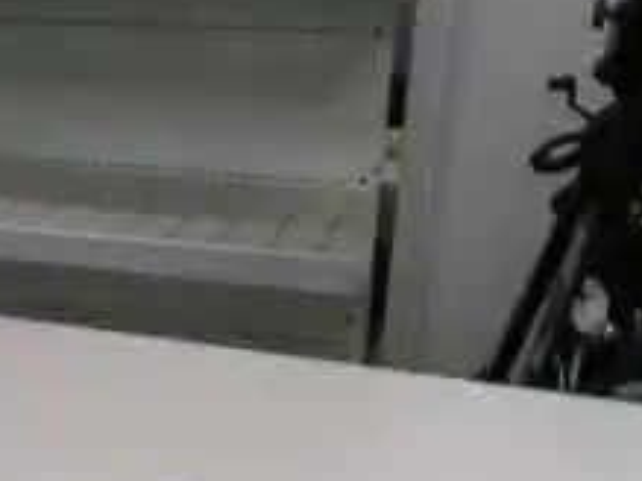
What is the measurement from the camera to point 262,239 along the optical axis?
3.697ft

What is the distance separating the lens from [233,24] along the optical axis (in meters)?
1.365

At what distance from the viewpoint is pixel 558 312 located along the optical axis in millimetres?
1084

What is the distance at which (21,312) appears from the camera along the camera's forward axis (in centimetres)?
147.9

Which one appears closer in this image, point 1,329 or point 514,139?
point 1,329

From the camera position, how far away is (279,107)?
1.375m

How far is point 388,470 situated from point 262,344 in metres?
0.974

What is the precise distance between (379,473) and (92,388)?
168 millimetres

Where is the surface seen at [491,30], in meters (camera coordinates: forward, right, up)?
(1.494, 0.236, 0.297)

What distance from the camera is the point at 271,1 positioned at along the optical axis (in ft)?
4.431

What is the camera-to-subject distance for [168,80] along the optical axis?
1.395m

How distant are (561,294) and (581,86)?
0.469 meters

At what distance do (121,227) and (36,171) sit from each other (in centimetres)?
32.3

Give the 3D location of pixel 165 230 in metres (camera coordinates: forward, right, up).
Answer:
(1.134, -0.184, 0.012)

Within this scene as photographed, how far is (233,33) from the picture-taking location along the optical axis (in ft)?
4.486

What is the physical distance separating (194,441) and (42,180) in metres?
0.950

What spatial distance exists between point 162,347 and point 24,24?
38.15 inches

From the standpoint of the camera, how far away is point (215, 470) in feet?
1.443

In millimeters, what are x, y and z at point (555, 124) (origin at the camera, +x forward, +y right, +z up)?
(1493, 329, 161)
